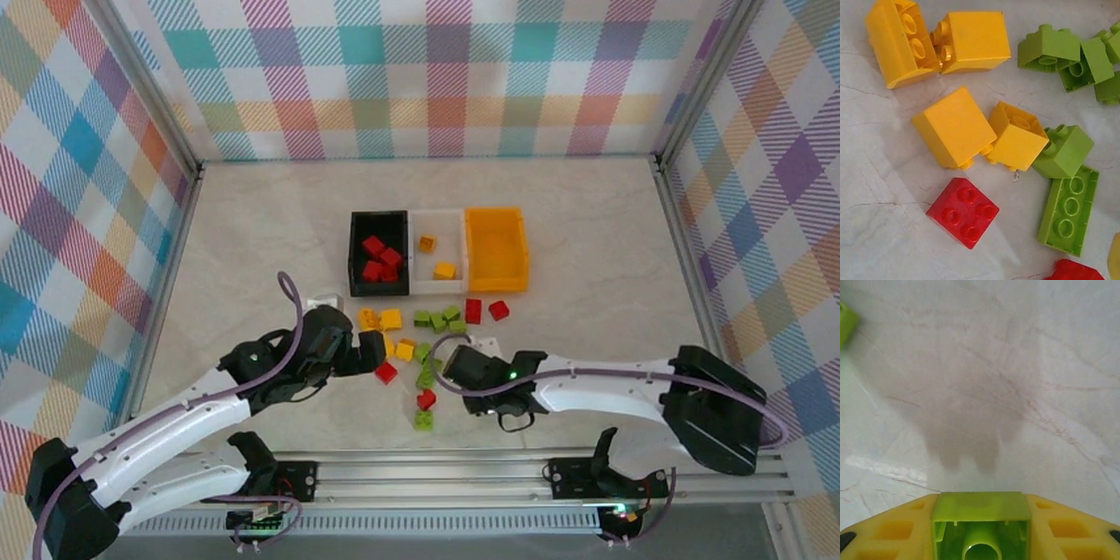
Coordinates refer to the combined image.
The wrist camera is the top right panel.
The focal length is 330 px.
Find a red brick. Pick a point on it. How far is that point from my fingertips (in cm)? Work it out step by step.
Where the fingertips would meet: pixel (943, 251), depth ≈ 9.3 cm
Red brick: pixel (963, 212), depth ≈ 19.9 cm
Forward = object depth − fingertip depth = 19.9 − 9.3 = 10.6 cm
Right of the fingertips ≈ 1.3 cm
Down from the fingertips ≈ 1.7 cm
Total distance = √(forward² + right² + down²) = √(10.6² + 1.3² + 1.7²) = 10.8 cm
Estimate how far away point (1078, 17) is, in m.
0.27
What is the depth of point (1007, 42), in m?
0.21
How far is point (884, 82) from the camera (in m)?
0.21
